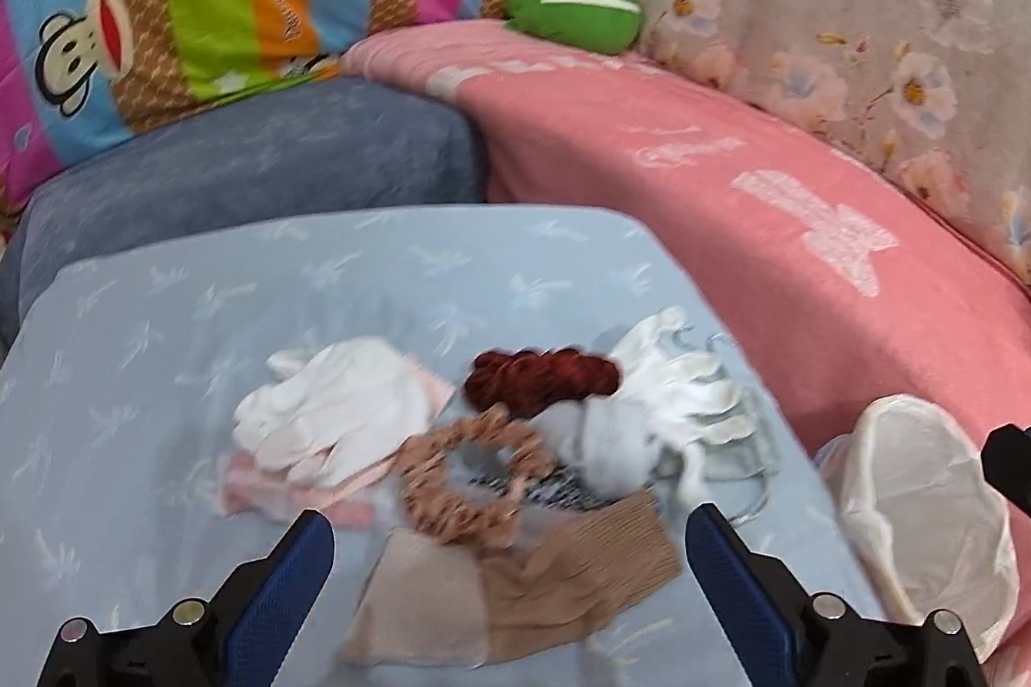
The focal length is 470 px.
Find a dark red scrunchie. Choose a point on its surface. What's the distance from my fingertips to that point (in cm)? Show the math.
Where the fingertips would meet: at (509, 503), depth ≈ 13.1 cm
Dark red scrunchie: at (527, 381), depth ≈ 25.0 cm
Forward = object depth − fingertip depth = 25.0 − 13.1 = 11.9 cm
Right of the fingertips ≈ 0.9 cm
Down from the fingertips ≈ -3.4 cm
Straight-line distance = √(forward² + right² + down²) = √(11.9² + 0.9² + (-3.4)²) = 12.4 cm
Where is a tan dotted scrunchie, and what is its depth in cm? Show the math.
Pixel: (442, 513)
Edge pixels: (408, 511), (553, 456)
Apparent size = √((553 − 408)² + (511 − 456)²) = 155 px
Actual size ≈ 7.2 cm
Distance from the camera = focal length × actual size / apparent size = 470 × 7.2 / 155 = 21.8 cm
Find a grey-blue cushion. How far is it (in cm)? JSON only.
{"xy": [330, 145], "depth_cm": 56.3}
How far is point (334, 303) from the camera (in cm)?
32.8
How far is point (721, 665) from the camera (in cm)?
19.3
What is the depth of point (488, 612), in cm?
18.3
